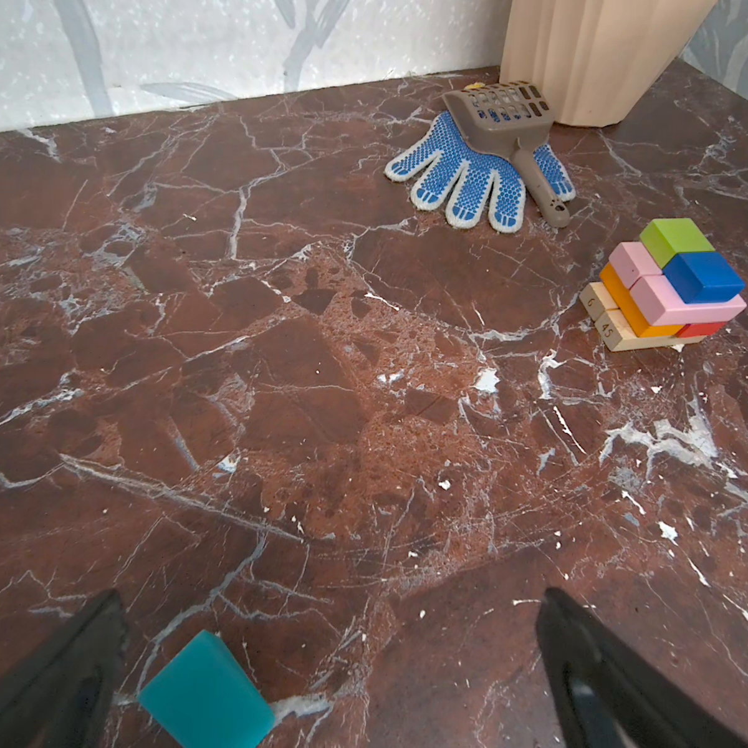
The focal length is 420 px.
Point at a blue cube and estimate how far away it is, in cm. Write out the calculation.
Location: (700, 273)
Endpoints: (680, 296), (725, 260)
Span in pixels = √((725 - 680)² + (296 - 260)²) = 58 px
True span ≈ 3.7 cm
Depth = focal length × true span / span in pixels = 420 × 3.7 / 58 = 26.8 cm
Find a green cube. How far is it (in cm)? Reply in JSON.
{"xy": [671, 237], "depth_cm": 28.0}
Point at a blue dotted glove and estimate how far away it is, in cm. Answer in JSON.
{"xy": [464, 169], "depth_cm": 39.4}
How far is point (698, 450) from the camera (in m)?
0.266
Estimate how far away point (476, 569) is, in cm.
21.9
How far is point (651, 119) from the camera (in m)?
0.489
